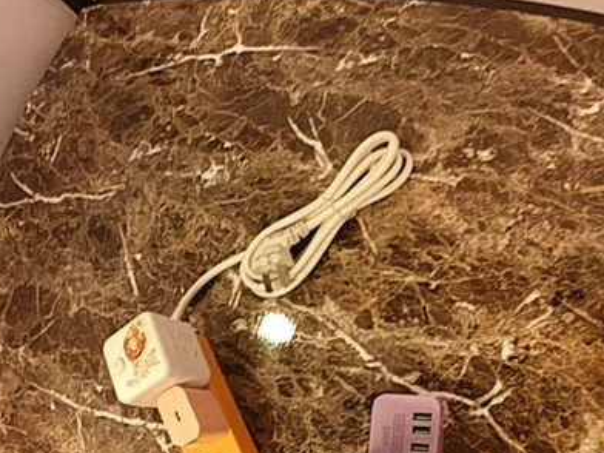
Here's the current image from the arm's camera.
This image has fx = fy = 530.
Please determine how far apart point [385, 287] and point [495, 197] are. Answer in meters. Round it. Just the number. 0.12
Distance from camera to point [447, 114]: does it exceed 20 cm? yes
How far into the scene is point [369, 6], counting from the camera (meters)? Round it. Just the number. 0.53
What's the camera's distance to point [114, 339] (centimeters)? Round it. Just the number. 39
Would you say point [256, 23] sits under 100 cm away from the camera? yes
